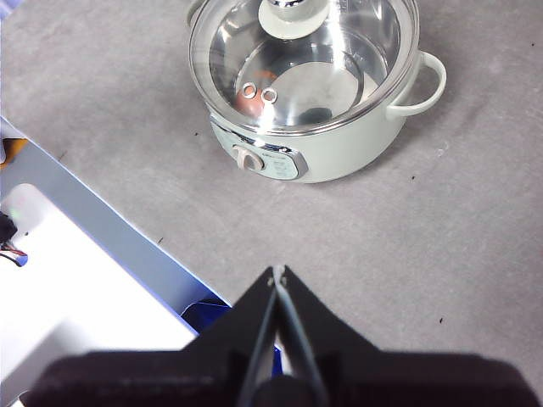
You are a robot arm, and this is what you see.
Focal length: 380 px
### Give me the range from the camera to the surface at (400,108).
[a] 21 in
[b] 14 in
[b] 14 in

### What's the camera's distance to the pot at (339,156)?
[a] 16 in
[b] 23 in
[a] 16 in

### Distance from the surface at (433,179) to the surface at (145,165)?
[a] 15 in
[b] 46 in
[c] 26 in
[d] 81 in
[a] 15 in

### What distance separates the surface at (512,326) from the camera?
[a] 4 in
[b] 7 in
[c] 16 in
[d] 33 in
[c] 16 in

### What depth would a depth sensor at the camera report for the surface at (48,267)?
[a] 35 in
[b] 20 in
[b] 20 in

### Estimate, in the real 3D scene, the distance from the pot at (339,156) to the surface at (48,267).
[a] 8 in
[b] 4 in
[c] 16 in
[c] 16 in

### the depth at the surface at (282,32)?
[a] 25 in
[b] 15 in
[b] 15 in

